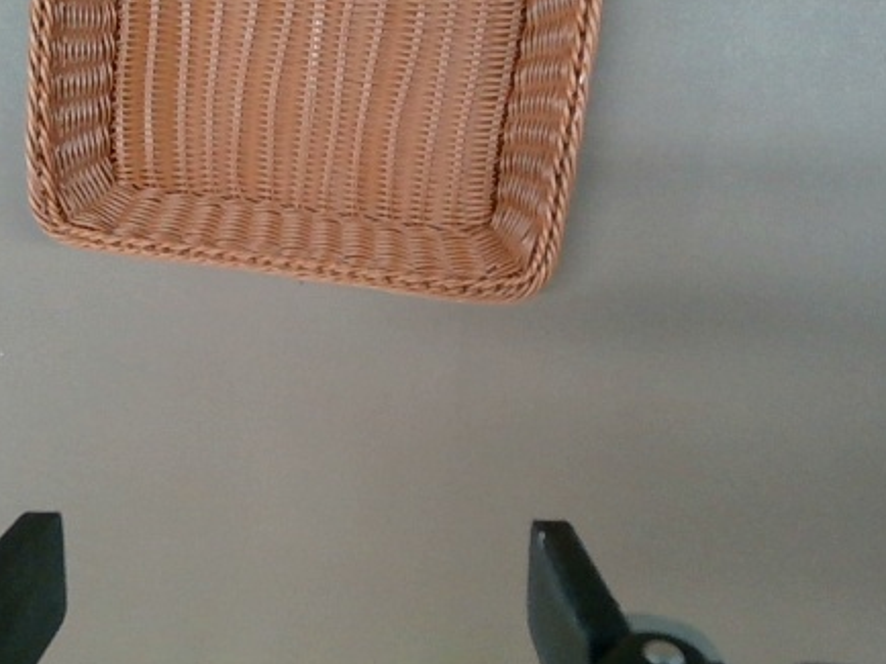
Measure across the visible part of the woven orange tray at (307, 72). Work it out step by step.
Real size ≈ 34.3 cm
Edge pixels: (31, 37), (582, 110)
Size in the image = √((582 - 31)² + (110 - 37)²) = 556 px
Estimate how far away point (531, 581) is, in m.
0.148
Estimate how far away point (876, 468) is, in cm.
59.9
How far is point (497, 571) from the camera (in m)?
0.628
